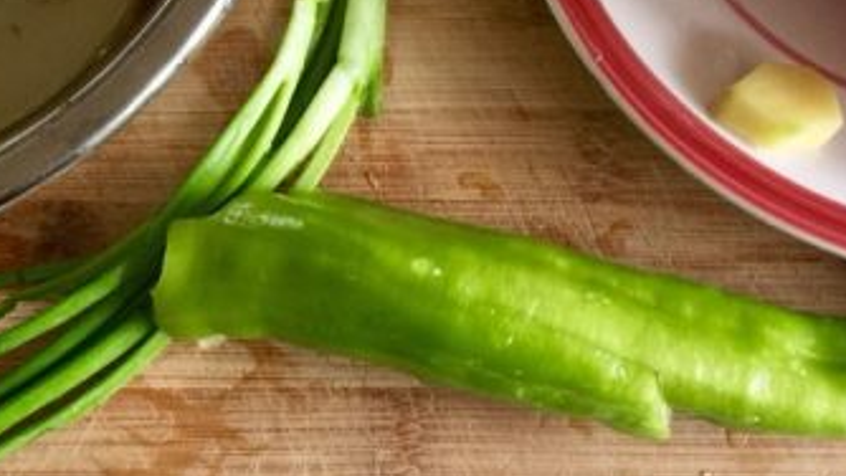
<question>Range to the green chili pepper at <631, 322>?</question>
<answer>39.3 cm</answer>
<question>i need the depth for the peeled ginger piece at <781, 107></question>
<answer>39.3 cm</answer>
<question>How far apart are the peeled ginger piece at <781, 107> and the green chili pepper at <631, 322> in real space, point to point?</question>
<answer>5.0 cm</answer>
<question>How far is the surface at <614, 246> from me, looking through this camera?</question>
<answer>41.5 cm</answer>
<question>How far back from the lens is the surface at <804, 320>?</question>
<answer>40.3 cm</answer>
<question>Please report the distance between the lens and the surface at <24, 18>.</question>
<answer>45.4 cm</answer>
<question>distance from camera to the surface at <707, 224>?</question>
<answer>41.7 cm</answer>
